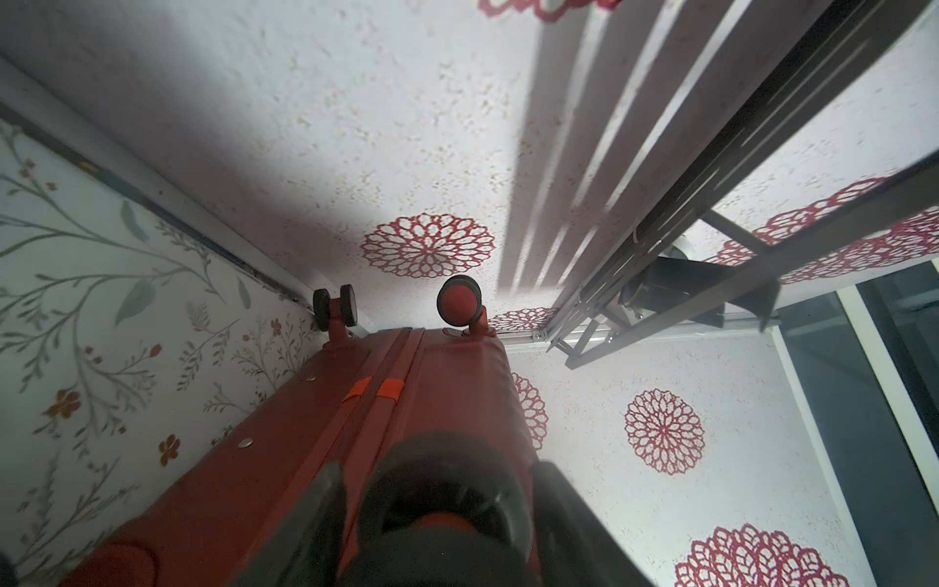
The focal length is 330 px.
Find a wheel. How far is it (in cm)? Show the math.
Position in the image: (347, 296)
Edge pixels: (345, 285), (350, 326)
Size in pixels = √((350 - 345)² + (326 - 285)²) = 41 px
Actual size ≈ 4.7 cm
Depth = focal length × actual size / size in pixels = 330 × 4.7 / 41 = 37.8 cm
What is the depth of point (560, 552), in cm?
7.5
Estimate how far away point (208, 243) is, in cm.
27.6
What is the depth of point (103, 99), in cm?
18.9
